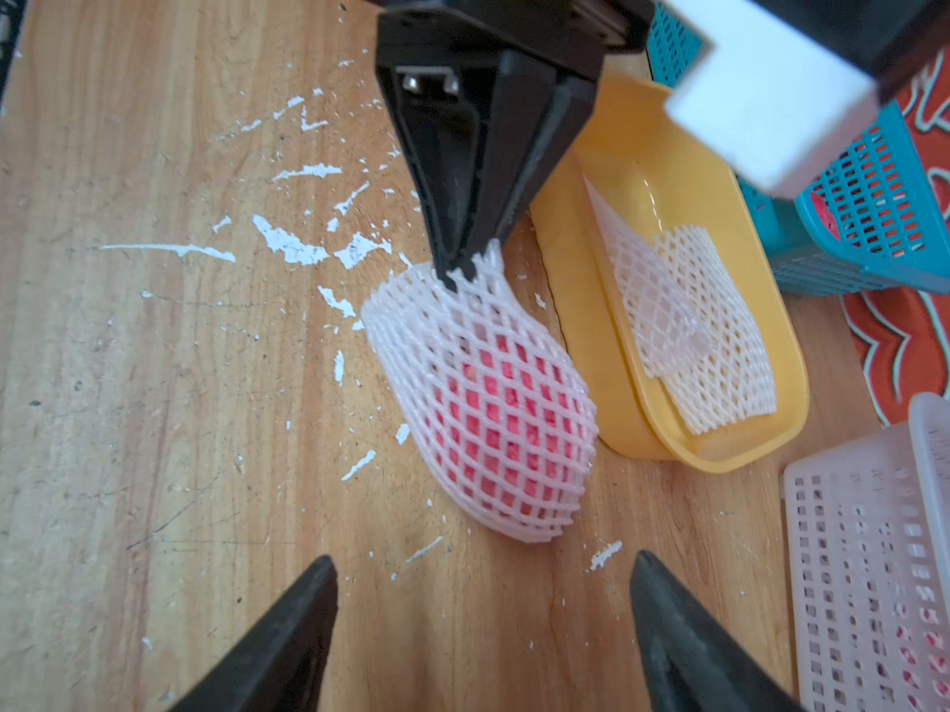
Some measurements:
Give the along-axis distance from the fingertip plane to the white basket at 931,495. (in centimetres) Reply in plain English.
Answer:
The gripper's remaining advance to be level with the white basket at 931,495 is 11 cm.
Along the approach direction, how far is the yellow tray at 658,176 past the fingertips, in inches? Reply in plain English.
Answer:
Moving straight along its axis, the tool tip reaches the level of the yellow tray at 658,176 after 12 in.
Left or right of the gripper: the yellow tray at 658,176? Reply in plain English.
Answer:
From the hand's current position, the yellow tray at 658,176 is to the right.
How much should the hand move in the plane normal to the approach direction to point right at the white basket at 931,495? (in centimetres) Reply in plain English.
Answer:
To center the white basket at 931,495 on the tool axis, the gripper moves 26 cm to the right and 9 cm down.
